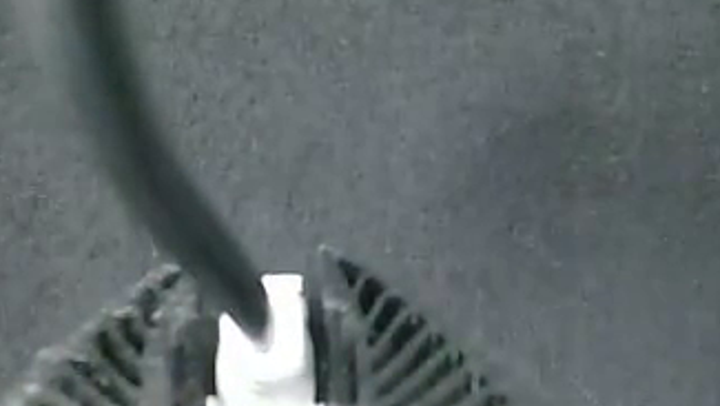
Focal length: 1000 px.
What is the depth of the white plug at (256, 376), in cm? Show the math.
True size: about 1.2 cm
Endpoints: (217, 383), (314, 368)
Apparent size = sqrt((314 - 217)^2 + (383 - 368)^2) = 98 px
Depth = focal length * true size / apparent size = 1000 * 1.2 / 98 = 12.2 cm
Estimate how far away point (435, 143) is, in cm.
20.6
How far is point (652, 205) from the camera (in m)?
0.21
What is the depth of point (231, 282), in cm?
10.6
